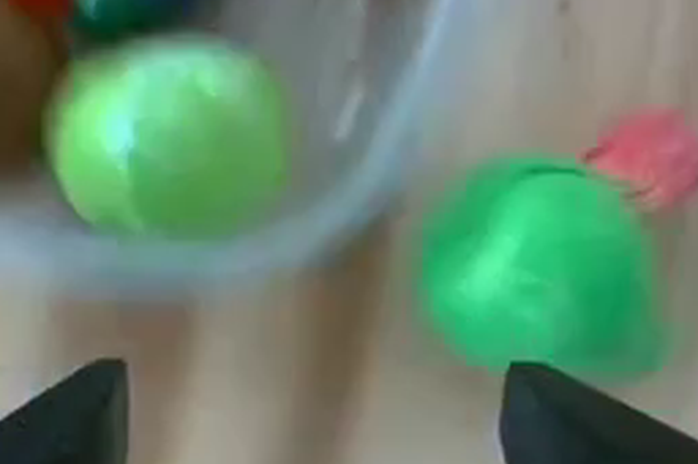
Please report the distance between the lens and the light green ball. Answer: 18.5 cm
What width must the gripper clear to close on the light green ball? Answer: 5.4 cm
